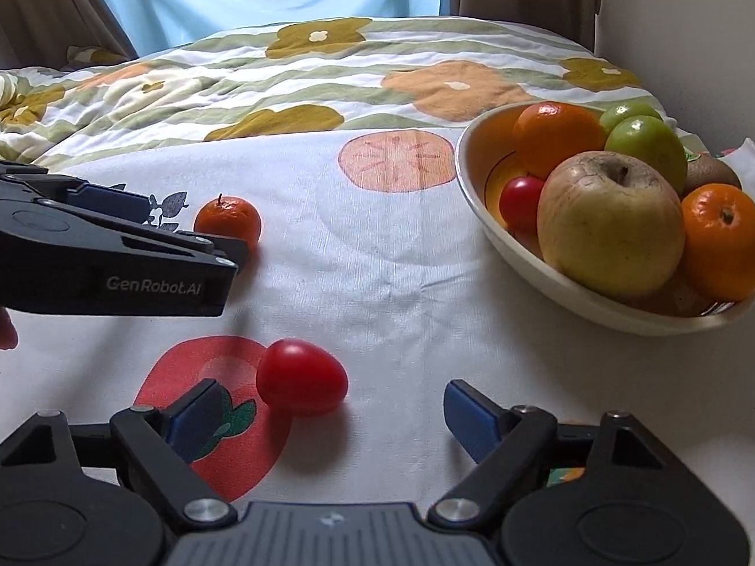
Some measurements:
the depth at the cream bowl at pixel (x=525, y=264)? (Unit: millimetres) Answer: Approximately 171 millimetres
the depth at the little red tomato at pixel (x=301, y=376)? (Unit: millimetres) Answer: Approximately 157 millimetres
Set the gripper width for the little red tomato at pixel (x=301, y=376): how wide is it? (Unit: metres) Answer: Approximately 0.035 metres
